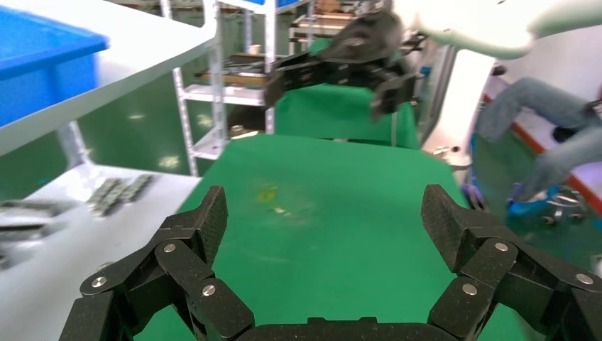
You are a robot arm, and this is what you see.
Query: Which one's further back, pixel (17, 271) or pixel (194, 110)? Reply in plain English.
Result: Pixel (194, 110) is deeper.
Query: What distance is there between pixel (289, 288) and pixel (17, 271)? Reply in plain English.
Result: Estimated: 48 centimeters.
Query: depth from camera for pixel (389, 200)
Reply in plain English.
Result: The depth is 61 centimeters.
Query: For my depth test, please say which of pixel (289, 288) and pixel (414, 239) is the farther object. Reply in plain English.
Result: That's pixel (414, 239).
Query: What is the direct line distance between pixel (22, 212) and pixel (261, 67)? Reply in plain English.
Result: roughly 106 centimeters
